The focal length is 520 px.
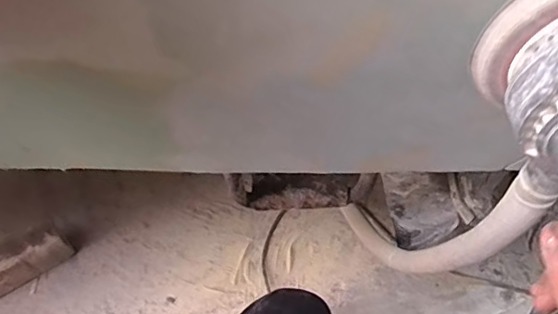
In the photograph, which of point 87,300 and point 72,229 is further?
point 72,229

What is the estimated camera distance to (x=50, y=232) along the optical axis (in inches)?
42.88

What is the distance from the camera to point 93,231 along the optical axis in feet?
3.89

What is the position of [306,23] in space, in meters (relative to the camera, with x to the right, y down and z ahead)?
(0.016, -0.078, 0.306)

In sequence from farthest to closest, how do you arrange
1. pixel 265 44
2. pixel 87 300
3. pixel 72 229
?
pixel 72 229 → pixel 87 300 → pixel 265 44

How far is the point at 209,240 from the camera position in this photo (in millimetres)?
1100

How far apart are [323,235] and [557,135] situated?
2.689 ft

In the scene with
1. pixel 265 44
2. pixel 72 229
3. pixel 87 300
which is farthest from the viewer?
pixel 72 229

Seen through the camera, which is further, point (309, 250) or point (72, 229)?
point (72, 229)

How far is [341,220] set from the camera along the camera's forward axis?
1094mm

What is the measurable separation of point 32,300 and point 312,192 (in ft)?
2.26

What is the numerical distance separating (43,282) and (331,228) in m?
0.60

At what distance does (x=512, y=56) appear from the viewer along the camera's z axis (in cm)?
31.0

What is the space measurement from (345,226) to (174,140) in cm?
69.0

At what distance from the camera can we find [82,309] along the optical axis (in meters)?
1.03

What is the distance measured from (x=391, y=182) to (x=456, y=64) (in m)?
0.59

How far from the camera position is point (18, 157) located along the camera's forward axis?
0.48m

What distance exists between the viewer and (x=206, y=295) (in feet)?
3.35

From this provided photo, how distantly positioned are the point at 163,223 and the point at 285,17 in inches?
35.40

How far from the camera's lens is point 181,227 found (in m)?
1.13

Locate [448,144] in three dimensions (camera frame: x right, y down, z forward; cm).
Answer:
(15.3, -1.1, 46.5)

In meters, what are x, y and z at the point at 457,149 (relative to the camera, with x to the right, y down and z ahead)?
(0.165, -0.007, 0.474)

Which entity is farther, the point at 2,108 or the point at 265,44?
the point at 2,108
